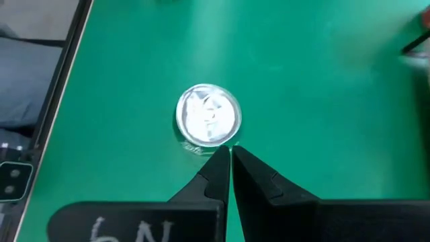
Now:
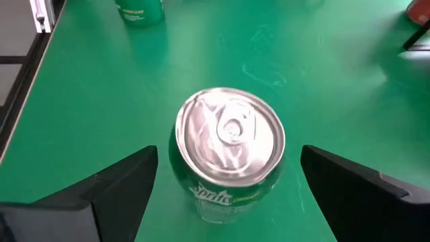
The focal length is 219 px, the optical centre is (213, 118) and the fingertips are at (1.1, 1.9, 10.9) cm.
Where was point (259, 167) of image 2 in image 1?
[220, 138]
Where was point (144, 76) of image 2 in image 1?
[168, 48]
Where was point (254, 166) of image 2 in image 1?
[217, 136]
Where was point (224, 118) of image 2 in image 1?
[206, 105]
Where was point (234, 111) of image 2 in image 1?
[213, 102]
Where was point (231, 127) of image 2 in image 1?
[208, 112]
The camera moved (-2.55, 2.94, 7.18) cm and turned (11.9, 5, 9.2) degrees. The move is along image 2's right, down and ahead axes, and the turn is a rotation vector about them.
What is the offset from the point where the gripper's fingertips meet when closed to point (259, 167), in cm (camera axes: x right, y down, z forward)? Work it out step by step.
Match in image 1: (220, 138)
Lens distortion: small
Corrected for the turn = (220, 138) rotated by (-11.9, -5, -9.2) degrees = (208, 185)
Disparity in x = 208 - 259 = -51 px
Pixels from centre = 208 - 213 = -5 px
Depth = (focal length · move right - pixels from centre · move ahead) / disparity = (219 · (-2.55) - (-5) · 7.18) / (-51) = (-558.45 - (-35.9)) / (-51) = -522.55 / (-51) = 10.2 cm
Right of the camera = (x - centre x) · depth / focal length = (259 - 213) · 10.2 / 219 = 2.1 cm
Down from the camera = (y - centre y) · depth / focal length = (167 - 118) · 10.2 / 219 = 2.3 cm
Offset = (right, down, depth) - fingertips = (2.1, 2.3, 10.2) - (1.1, 1.9, 10.9) = (1.0, 0.4, -0.7) cm
Between the fingers? yes
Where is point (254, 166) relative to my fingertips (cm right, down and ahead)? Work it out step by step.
Match in image 1: (217, 136)
Lens distortion: small
Corrected for the turn = (217, 136) rotated by (-11.9, -5, -9.2) degrees = (204, 184)
Disparity in x = 204 - 254 = -50 px
Pixels from centre = 204 - 213 = -9 px
Depth = (focal length · move right - pixels from centre · move ahead) / disparity = (219 · (-2.55) - (-9) · 7.18) / (-50) = (-558.45 - (-64.62)) / (-50) = -493.83 / (-50) = 9.9 cm
Right of the camera = (x - centre x) · depth / focal length = (254 - 213) · 9.9 / 219 = 1.9 cm
Down from the camera = (y - centre y) · depth / focal length = (166 - 118) · 9.9 / 219 = 2.2 cm
Offset = (right, down, depth) - fingertips = (1.9, 2.2, 9.9) - (1.1, 1.9, 10.9) = (0.8, 0.3, -1.0) cm
Between the fingers? yes
